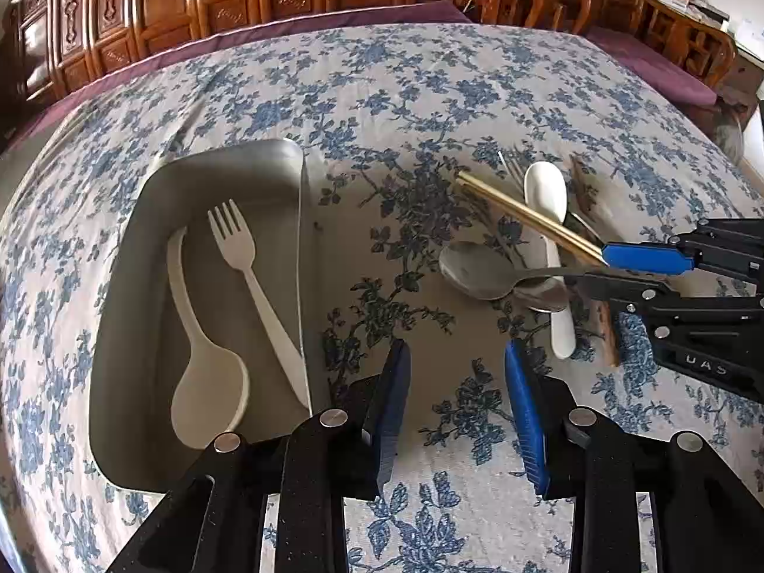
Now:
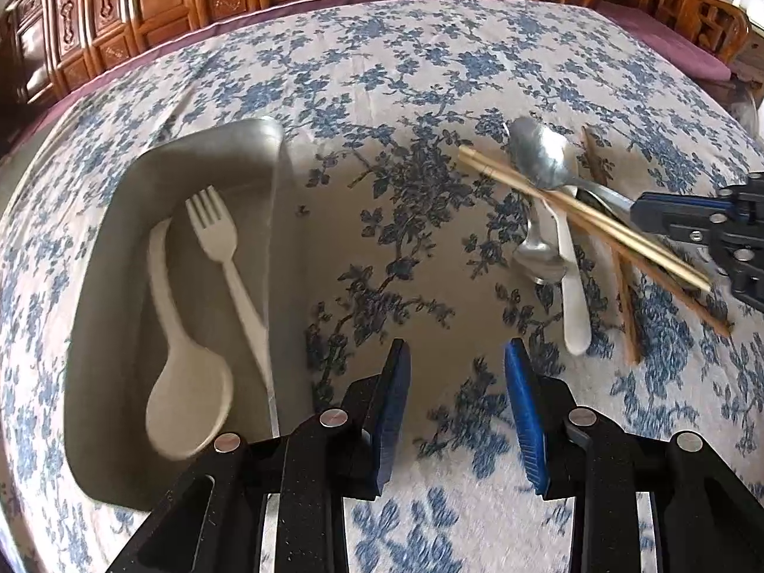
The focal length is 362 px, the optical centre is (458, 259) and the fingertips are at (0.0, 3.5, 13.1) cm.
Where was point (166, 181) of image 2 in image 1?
[186, 193]
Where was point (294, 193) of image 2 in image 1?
[310, 210]
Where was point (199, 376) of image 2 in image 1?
[218, 375]
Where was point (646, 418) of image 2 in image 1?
[624, 414]
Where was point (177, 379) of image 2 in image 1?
[198, 377]
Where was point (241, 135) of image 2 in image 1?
[260, 154]
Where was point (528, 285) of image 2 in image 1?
[519, 298]
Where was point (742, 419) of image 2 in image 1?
[714, 418]
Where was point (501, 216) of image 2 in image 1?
[495, 237]
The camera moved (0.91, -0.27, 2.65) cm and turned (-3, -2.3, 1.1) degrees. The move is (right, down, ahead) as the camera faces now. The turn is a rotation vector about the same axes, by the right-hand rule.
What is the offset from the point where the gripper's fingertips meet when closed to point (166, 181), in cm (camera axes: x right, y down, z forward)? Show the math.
Same point in image 1: (186, 193)
Lens distortion: too large to triangulate
Depth ≈ 18.3 cm
Right of the camera ≈ -20.0 cm
Down from the camera ≈ -5.3 cm
Offset = (right, down, depth) − fingertips = (-20.0, -5.3, 18.3) − (0.0, 3.5, 13.1) = (-20.0, -8.8, 5.2) cm
Would the fingertips close on that exact spot? no
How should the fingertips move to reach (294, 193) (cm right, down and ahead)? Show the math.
Same point in image 1: (310, 210)
Lens distortion: too large to triangulate
Depth ≈ 20.5 cm
Right of the camera ≈ -10.1 cm
Down from the camera ≈ -4.1 cm
Offset = (right, down, depth) − fingertips = (-10.1, -4.1, 20.5) − (0.0, 3.5, 13.1) = (-10.1, -7.6, 7.4) cm
Would the fingertips close on that exact spot? no
